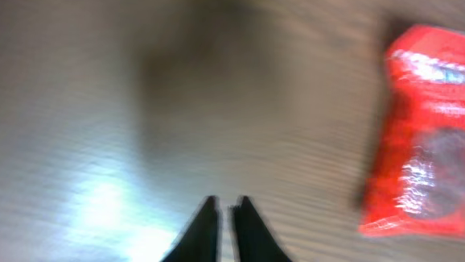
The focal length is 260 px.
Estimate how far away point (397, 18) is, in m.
0.215
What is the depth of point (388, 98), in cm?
21.9
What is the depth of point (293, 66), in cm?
19.5
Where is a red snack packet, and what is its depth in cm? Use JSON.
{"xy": [421, 193], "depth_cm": 20.8}
